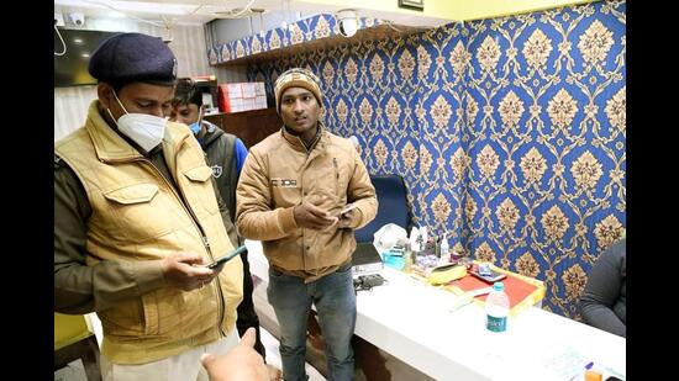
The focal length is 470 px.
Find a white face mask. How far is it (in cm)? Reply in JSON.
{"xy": [141, 127], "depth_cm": 126.8}
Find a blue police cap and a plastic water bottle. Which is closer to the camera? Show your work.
Blue police cap: at (133, 61), depth ~ 119.8 cm
Plastic water bottle: at (496, 308), depth ~ 186.3 cm
Comparison: 119.8 < 186.3
Closer: blue police cap
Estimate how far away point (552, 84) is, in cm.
251.3
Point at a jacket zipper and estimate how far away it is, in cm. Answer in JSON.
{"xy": [201, 234], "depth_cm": 132.7}
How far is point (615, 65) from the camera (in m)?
2.27
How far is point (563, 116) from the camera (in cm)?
249.5
